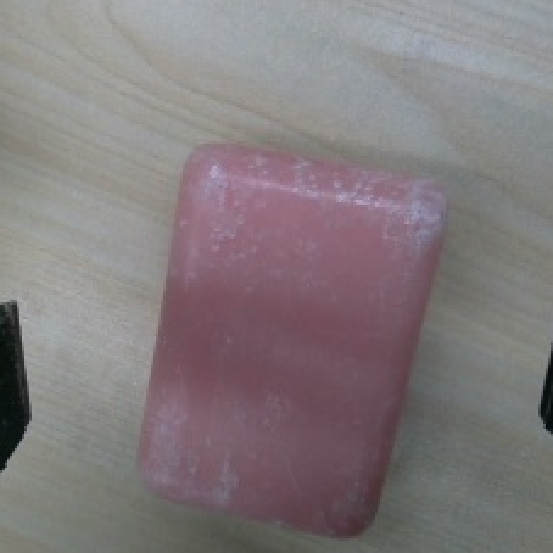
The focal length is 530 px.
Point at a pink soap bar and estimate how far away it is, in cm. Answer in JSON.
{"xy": [293, 344], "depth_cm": 10.3}
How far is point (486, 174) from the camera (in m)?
0.123
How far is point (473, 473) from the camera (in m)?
0.132
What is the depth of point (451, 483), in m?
0.133
